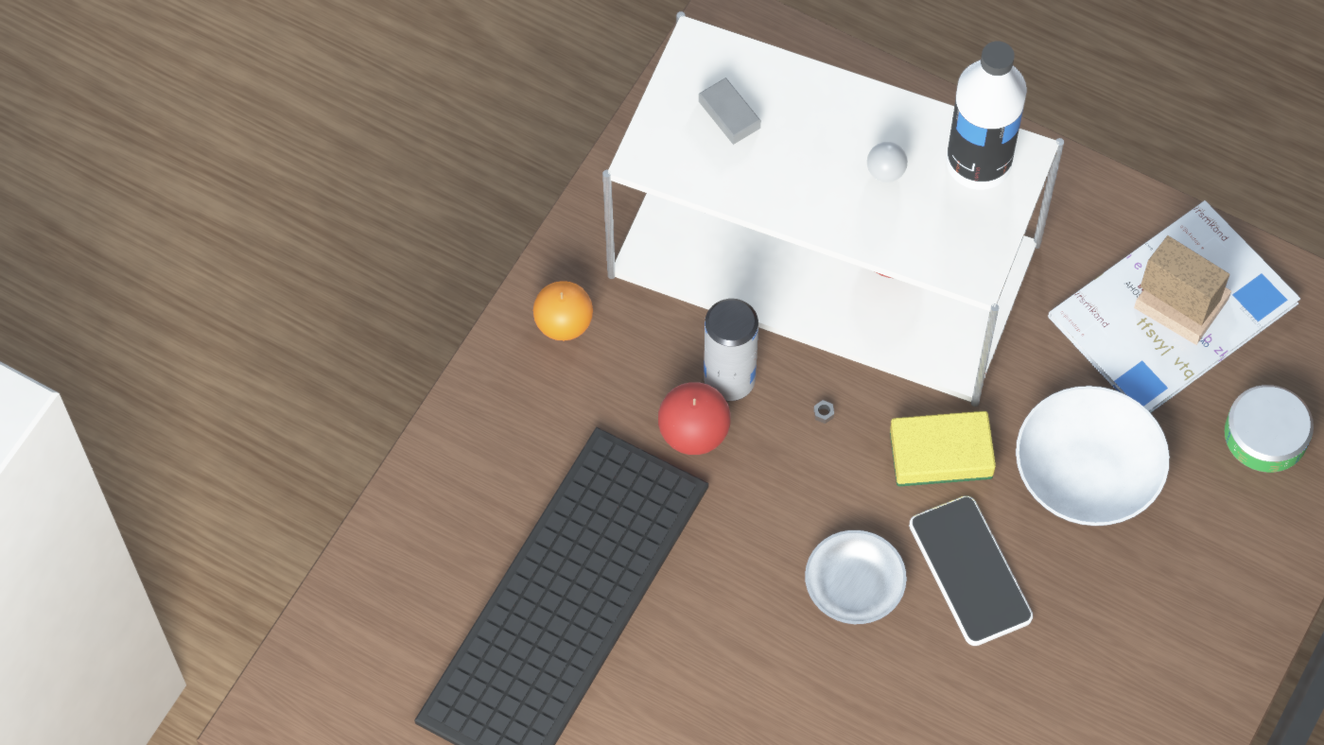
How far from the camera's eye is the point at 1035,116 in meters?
4.195

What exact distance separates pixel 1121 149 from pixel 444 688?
1659 millimetres

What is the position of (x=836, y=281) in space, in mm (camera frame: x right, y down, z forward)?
(181, -95, 3090)

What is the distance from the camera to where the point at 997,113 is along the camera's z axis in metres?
2.779

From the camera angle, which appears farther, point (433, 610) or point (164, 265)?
point (164, 265)

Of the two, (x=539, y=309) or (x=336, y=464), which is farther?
(x=336, y=464)

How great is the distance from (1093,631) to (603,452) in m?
0.519

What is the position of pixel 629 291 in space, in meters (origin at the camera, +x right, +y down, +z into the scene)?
(-0.034, -0.084, 3.099)

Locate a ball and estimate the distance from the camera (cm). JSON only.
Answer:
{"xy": [887, 162], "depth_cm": 287.5}

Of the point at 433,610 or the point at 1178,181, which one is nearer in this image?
the point at 433,610

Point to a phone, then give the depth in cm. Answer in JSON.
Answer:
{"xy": [970, 570], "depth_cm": 295.1}

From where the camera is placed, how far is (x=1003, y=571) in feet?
9.679

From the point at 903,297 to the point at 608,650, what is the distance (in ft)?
1.618

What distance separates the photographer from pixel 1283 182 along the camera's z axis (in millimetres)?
4146

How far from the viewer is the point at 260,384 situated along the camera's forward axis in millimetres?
4019

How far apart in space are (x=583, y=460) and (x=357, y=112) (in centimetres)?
133.7

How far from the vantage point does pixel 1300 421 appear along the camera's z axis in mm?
2990

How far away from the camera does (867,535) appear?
295.1 cm

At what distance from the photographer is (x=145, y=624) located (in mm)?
3586
